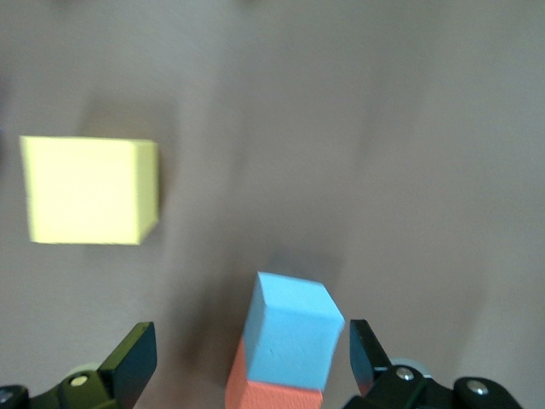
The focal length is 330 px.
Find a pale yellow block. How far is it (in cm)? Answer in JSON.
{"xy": [91, 187], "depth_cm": 19.7}
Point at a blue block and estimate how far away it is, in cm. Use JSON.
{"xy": [294, 325], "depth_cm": 22.6}
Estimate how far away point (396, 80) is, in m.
0.26
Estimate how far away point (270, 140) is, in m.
0.26
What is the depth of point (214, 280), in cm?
27.6
